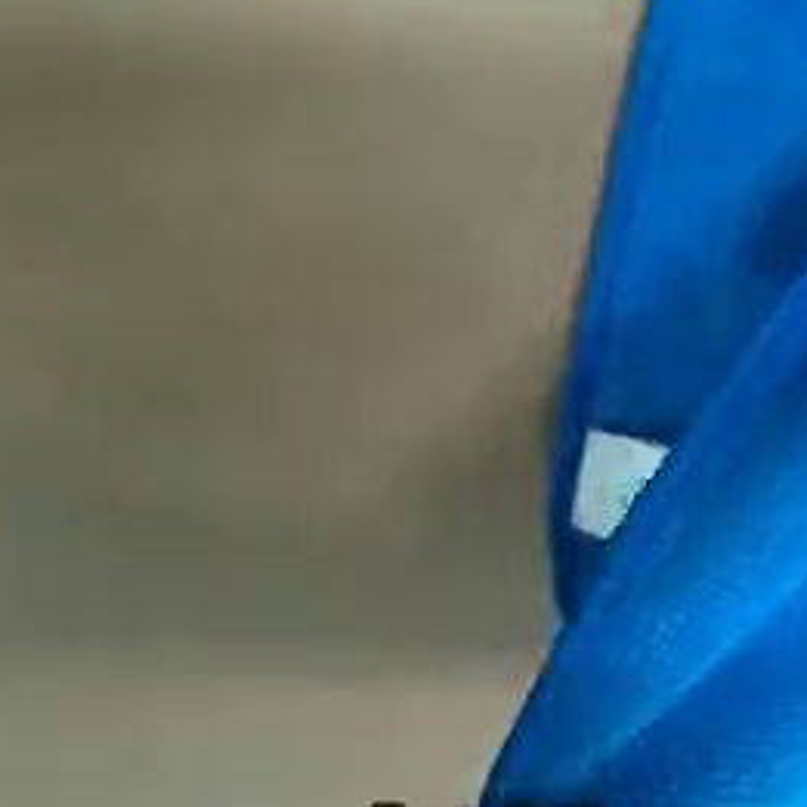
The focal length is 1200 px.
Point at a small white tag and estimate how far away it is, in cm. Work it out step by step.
Position in the image: (619, 462)
Edges: (603, 536), (628, 437)
Size in pixels = √((628 − 603)² + (536 − 437)²) = 102 px
True size ≈ 2.1 cm
Distance from the camera = focal length × true size ÷ size in pixels = 1200 × 2.1 ÷ 102 = 24.7 cm
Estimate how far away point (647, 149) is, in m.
0.207
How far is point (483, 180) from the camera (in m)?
0.209
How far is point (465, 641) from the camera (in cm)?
25.4
